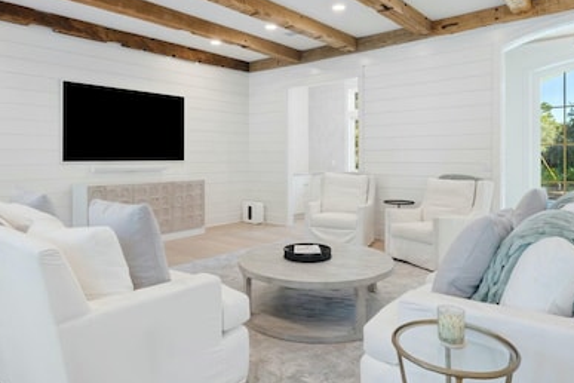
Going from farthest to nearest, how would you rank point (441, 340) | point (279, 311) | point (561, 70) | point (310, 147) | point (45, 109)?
1. point (310, 147)
2. point (561, 70)
3. point (45, 109)
4. point (279, 311)
5. point (441, 340)

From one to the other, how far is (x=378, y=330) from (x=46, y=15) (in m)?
4.75

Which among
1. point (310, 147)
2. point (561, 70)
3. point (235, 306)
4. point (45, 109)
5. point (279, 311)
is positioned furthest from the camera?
point (310, 147)

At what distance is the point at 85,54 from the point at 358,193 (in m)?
3.78

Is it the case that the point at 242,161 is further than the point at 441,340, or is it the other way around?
the point at 242,161

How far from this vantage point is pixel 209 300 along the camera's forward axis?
1886mm

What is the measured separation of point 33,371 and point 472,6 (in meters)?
4.87

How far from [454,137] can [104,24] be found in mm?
4399

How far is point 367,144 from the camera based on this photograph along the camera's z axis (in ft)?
18.4

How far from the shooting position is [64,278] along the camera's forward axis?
1406mm

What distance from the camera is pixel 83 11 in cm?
439

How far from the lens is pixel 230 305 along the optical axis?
6.62ft

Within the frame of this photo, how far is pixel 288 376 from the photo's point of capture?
7.32ft

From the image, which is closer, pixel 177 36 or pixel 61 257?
pixel 61 257

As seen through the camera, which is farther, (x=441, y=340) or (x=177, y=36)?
(x=177, y=36)

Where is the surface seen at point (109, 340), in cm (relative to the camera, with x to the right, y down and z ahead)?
(-64, 53, 154)

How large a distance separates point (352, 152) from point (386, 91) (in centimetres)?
264

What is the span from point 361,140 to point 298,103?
186cm

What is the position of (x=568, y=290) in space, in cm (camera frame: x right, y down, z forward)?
(99, 34, 151)

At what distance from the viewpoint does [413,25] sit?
15.1ft

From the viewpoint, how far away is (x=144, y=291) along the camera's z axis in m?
1.71

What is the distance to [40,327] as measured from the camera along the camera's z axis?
1.47 m

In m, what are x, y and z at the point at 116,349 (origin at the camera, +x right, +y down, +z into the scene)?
(-0.62, 0.57, 1.57)
